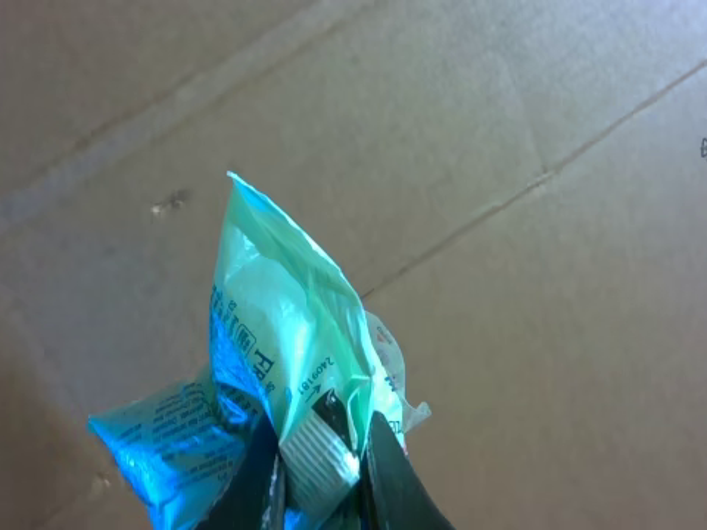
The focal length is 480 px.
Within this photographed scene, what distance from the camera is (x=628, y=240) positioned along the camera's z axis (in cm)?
30.1

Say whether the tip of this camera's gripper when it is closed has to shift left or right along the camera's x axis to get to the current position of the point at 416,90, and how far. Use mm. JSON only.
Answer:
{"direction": "right", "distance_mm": 39}

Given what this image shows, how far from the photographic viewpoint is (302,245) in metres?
0.089

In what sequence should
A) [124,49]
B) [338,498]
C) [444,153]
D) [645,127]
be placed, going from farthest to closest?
[645,127] → [444,153] → [124,49] → [338,498]

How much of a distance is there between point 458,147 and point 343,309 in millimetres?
204

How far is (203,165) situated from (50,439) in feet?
0.526

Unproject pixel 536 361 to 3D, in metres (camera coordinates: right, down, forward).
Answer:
(0.110, 0.058, 0.296)

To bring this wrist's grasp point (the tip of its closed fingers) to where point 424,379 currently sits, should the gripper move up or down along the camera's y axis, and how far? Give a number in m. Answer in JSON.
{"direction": "down", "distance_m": 0.031}

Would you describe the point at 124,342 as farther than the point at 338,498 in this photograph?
Yes

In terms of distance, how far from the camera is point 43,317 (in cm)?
22.5

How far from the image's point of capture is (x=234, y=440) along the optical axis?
0.101 m

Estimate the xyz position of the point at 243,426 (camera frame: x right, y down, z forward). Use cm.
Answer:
(-2.3, 3.3, 9.7)

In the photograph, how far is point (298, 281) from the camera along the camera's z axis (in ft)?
0.280

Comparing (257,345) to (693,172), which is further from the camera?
(693,172)

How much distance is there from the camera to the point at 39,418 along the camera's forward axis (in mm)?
230

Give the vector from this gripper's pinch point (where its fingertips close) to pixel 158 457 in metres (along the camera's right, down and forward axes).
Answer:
(-0.039, 0.010, 0.012)

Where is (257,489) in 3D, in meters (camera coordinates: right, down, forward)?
(-0.013, 0.029, 0.061)

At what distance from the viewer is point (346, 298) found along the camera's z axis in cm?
8.6

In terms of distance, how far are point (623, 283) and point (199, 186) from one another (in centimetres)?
25.8

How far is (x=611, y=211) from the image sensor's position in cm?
29.6

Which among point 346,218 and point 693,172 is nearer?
point 346,218

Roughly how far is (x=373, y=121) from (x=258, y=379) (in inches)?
7.80

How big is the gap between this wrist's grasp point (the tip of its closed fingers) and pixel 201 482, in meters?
0.031

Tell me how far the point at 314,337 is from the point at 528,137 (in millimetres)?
236

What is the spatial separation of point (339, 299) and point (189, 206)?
0.174 meters

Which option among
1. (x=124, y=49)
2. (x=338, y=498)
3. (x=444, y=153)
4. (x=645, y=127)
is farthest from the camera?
(x=645, y=127)

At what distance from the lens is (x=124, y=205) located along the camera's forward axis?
22.8cm
